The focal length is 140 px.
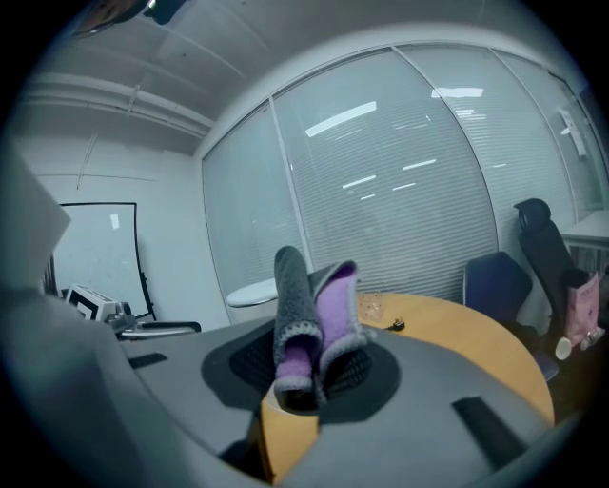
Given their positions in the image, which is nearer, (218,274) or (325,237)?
(325,237)

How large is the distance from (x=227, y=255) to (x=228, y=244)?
10.9cm

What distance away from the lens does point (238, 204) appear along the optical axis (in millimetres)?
1122

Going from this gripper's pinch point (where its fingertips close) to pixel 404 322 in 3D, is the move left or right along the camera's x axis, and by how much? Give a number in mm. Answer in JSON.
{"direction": "right", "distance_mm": 341}

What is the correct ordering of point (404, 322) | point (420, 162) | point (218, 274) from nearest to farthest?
point (404, 322), point (420, 162), point (218, 274)

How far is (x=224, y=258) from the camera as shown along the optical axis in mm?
1262

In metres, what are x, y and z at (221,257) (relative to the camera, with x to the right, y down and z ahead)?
(-0.821, 0.139, 1.283)

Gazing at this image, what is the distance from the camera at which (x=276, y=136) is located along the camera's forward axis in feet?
3.021

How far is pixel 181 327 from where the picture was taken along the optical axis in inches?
6.92

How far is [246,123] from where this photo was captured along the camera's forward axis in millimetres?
1052

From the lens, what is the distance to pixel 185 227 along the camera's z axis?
131.0cm

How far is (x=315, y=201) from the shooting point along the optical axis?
0.833m

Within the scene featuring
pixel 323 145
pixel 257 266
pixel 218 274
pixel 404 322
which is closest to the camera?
pixel 404 322

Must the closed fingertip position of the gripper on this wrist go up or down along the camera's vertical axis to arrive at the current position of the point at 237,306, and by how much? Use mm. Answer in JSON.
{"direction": "down", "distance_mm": 44}

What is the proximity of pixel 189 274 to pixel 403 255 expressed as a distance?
182.8cm

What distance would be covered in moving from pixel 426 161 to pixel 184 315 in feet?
7.254

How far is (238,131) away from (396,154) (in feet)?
4.500

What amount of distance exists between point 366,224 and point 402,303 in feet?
1.362

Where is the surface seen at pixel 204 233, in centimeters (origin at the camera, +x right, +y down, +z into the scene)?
(-109.1, -11.3, 136.2)

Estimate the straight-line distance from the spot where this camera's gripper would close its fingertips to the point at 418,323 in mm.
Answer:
492

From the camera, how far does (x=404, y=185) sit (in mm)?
611

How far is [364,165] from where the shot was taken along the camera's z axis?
68.9 cm

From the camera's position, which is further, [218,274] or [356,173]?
[218,274]

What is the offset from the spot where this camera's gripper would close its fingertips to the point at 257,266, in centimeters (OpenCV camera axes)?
(-36.4, 12.3, 96.4)

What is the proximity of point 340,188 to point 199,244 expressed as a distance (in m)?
1.557

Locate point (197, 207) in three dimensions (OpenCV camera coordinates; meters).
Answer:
(-1.255, -0.421, 1.418)

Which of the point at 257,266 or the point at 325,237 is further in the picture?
the point at 257,266
